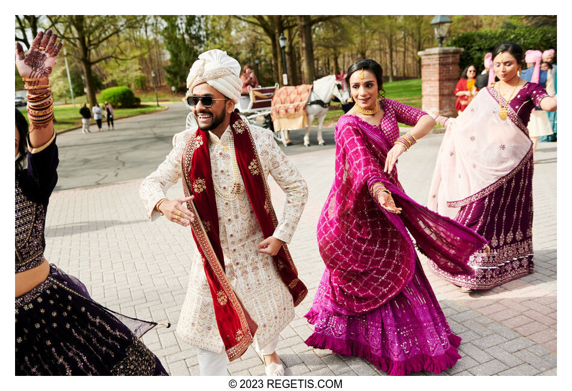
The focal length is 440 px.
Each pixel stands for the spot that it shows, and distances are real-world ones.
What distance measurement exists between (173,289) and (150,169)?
304 inches

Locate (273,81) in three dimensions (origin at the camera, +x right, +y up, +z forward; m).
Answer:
(-0.97, 8.54, 32.72)

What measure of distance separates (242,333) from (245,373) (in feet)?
2.09

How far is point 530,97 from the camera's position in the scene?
3684mm

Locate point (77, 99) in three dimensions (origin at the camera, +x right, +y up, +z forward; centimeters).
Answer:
(-1888, 867, 3966)

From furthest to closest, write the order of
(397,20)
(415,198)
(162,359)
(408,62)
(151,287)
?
(408,62) > (397,20) > (415,198) > (151,287) > (162,359)

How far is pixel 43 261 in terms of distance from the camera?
209cm

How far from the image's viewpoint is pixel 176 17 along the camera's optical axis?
32250 mm

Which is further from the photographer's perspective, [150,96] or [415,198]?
[150,96]

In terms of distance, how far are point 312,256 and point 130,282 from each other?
6.48ft

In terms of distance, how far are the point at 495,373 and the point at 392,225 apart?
1107 mm

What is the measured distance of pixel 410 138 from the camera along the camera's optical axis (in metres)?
2.74

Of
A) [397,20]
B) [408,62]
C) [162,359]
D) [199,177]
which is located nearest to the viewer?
[199,177]

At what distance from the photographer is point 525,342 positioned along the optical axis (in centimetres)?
302

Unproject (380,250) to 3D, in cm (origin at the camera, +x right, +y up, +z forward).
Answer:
(62, -36, 286)

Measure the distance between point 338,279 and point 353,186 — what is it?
663 mm

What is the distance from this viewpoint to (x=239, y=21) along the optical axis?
977 inches

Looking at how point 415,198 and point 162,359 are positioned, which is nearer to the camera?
point 162,359

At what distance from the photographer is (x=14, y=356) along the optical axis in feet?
6.51

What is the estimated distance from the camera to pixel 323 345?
2986 millimetres

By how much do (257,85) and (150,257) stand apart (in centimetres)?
1015

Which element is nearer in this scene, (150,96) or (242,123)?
(242,123)

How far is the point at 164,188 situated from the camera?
2.46m
